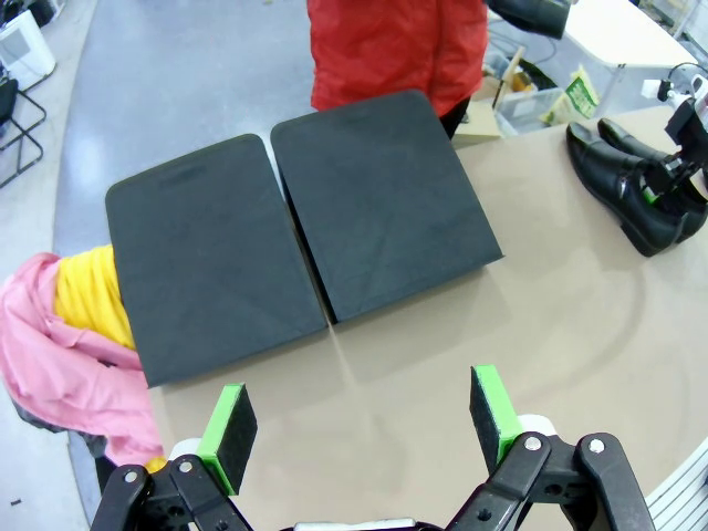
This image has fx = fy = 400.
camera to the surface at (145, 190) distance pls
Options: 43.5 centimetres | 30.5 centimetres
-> 43.5 centimetres
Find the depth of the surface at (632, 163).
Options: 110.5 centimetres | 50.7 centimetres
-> 50.7 centimetres
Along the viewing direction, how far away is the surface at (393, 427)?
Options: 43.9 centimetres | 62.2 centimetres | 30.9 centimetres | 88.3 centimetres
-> 43.9 centimetres
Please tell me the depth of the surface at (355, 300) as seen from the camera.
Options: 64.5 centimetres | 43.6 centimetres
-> 43.6 centimetres
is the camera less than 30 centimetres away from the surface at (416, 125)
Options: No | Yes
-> No
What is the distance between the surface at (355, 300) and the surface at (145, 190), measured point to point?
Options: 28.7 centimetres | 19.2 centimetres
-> 28.7 centimetres
